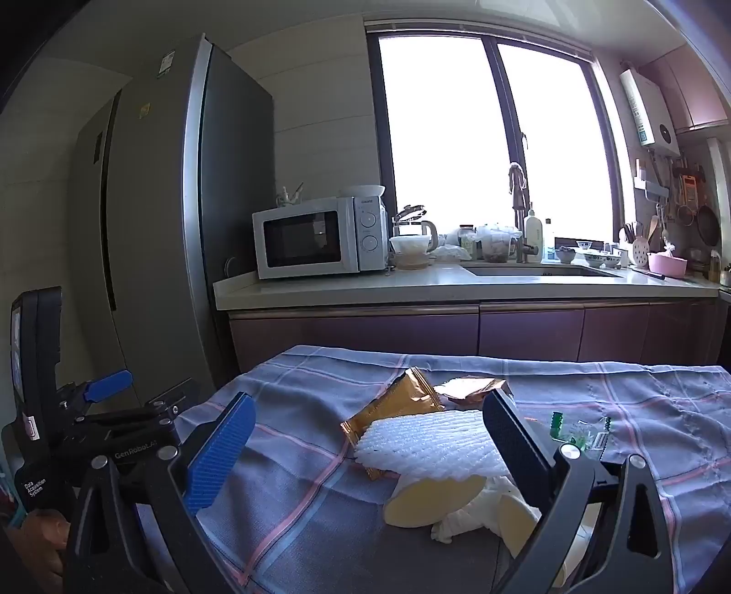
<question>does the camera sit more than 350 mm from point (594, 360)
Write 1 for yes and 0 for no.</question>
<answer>1</answer>
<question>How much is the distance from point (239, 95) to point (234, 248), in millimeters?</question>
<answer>653 mm</answer>
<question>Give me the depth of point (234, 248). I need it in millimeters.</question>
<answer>888 mm</answer>
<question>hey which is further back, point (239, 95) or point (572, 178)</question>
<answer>point (572, 178)</answer>
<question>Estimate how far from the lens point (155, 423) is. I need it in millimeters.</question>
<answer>114 mm</answer>
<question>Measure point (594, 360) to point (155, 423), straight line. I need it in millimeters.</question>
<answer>990 mm</answer>
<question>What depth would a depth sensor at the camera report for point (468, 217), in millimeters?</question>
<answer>1241 mm</answer>
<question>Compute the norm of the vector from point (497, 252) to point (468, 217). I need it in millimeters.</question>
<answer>269 mm</answer>
